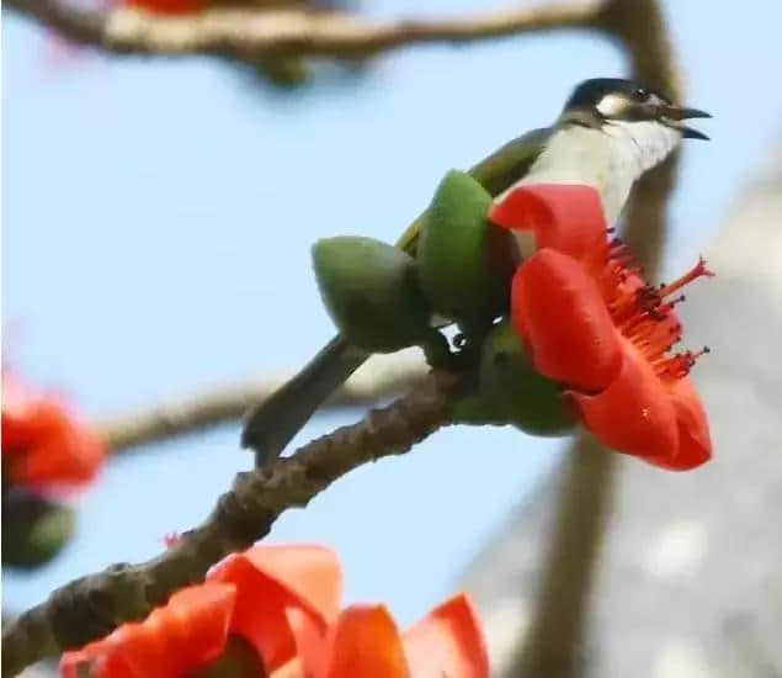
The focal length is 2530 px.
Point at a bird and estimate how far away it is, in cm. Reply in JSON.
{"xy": [541, 155], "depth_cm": 86.8}
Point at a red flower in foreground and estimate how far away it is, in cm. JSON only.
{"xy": [604, 328], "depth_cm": 69.6}
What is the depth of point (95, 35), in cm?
112.2
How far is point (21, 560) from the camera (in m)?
0.917
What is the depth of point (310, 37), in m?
1.159
